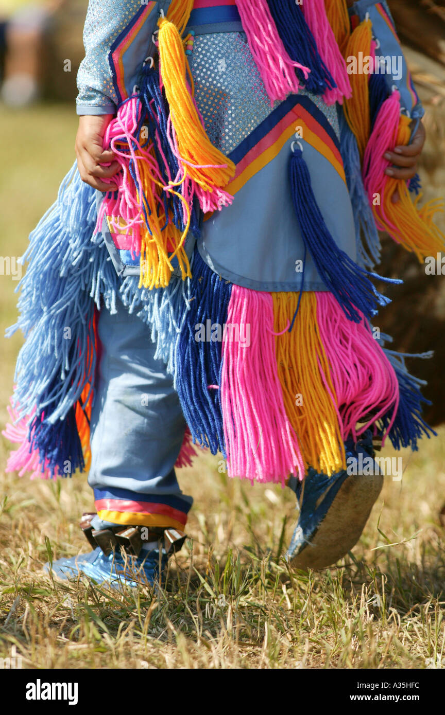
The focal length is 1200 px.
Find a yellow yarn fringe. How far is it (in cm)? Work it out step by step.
Location: (185, 108)
Opposite edges: (164, 18), (211, 192)
Span in pixels = √((211 − 164)² + (192 − 18)²) = 180 px
Real span ≈ 19.7 cm
Depth = focal length × real span / span in pixels = 1200 × 19.7 / 180 = 131.3 cm
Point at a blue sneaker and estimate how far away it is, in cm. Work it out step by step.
Location: (332, 511)
Opposite edges: (301, 568), (371, 434)
Span in pixels = √((371 − 301)² + (568 − 434)²) = 151 px
Real span ≈ 18.2 cm
Depth = focal length × real span / span in pixels = 1200 × 18.2 / 151 = 144.6 cm
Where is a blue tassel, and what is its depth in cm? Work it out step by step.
Location: (202, 357)
Opposite edges: (196, 249), (202, 445)
Span in pixels = √((202 − 196)² + (445 − 249)²) = 196 px
Real span ≈ 22.5 cm
Depth = focal length × real span / span in pixels = 1200 × 22.5 / 196 = 137.8 cm
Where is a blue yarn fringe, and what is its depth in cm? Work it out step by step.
Location: (60, 321)
Opposite edges: (51, 473), (75, 166)
Span in pixels = √((75 − 51)² + (473 − 166)²) = 308 px
Real span ≈ 37.8 cm
Depth = focal length × real span / span in pixels = 1200 × 37.8 / 308 = 147.3 cm
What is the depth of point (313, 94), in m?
1.384
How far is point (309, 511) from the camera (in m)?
1.464
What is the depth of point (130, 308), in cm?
141.0
